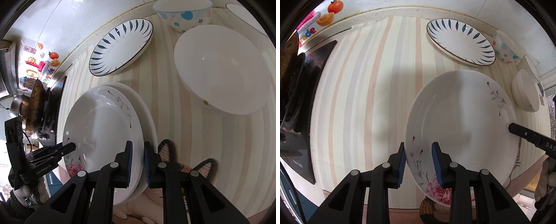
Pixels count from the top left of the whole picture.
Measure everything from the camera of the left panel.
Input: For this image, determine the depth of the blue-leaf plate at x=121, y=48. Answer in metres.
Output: 0.218 metres.
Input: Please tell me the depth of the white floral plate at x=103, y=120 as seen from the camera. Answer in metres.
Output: 0.179 metres.
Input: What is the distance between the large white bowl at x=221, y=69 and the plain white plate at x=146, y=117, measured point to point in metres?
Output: 0.132 metres.
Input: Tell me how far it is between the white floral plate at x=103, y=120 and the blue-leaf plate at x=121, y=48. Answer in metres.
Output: 0.178 metres.
